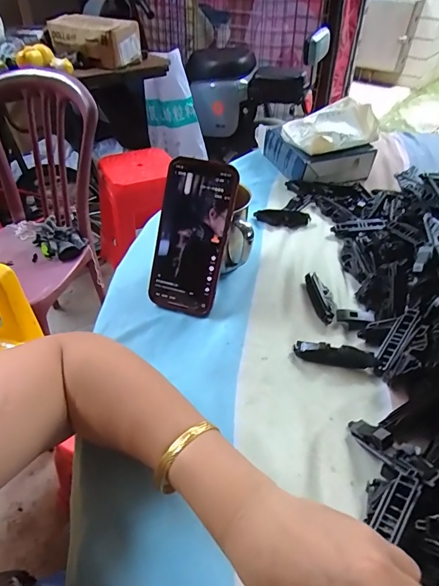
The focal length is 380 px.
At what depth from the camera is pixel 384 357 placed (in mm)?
381

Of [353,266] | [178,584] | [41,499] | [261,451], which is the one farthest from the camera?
[41,499]

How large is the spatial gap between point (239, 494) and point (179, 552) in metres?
0.077

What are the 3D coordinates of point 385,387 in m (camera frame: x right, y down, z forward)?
(0.159, 0.091, 0.366)

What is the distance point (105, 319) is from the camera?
0.432 m

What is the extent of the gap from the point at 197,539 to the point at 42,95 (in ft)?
4.506

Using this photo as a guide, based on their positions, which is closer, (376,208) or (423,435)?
(423,435)

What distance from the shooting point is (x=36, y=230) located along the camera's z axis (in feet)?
4.259

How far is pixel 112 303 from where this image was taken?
456 millimetres

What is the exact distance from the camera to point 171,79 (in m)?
1.889

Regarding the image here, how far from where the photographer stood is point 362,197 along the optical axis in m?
0.613

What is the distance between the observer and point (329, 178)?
663 mm

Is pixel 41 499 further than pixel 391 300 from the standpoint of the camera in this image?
Yes

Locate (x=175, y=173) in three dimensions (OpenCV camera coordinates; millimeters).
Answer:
(-47, -125, 415)

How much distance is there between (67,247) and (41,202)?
1072mm

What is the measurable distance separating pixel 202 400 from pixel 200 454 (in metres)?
0.106

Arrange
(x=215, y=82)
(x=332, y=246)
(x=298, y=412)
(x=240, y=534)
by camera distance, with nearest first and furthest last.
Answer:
(x=240, y=534)
(x=298, y=412)
(x=332, y=246)
(x=215, y=82)

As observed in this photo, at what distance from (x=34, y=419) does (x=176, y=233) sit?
0.247 metres

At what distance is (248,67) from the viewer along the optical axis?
2256 mm

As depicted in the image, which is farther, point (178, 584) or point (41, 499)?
point (41, 499)

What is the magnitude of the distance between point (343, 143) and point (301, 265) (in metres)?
0.272

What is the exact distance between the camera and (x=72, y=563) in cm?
27.6

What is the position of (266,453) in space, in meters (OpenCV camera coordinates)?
(0.039, 0.133, 0.307)
